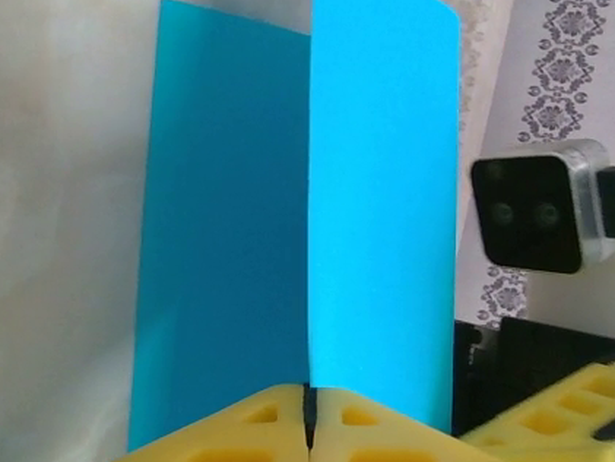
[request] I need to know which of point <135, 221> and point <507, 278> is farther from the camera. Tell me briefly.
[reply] Point <507, 278>, by depth.
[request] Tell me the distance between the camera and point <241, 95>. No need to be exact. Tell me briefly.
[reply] Roughly 5 inches.
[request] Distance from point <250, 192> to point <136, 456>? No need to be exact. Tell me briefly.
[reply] Looks like 3 inches.
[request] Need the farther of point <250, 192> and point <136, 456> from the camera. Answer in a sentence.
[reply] I think point <250, 192>.
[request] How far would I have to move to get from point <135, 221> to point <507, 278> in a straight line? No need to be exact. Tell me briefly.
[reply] Roughly 28 inches in a straight line.
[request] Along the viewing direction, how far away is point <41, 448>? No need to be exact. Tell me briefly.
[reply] 3 inches.
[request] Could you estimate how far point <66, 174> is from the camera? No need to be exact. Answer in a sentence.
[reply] It's about 3 inches away.
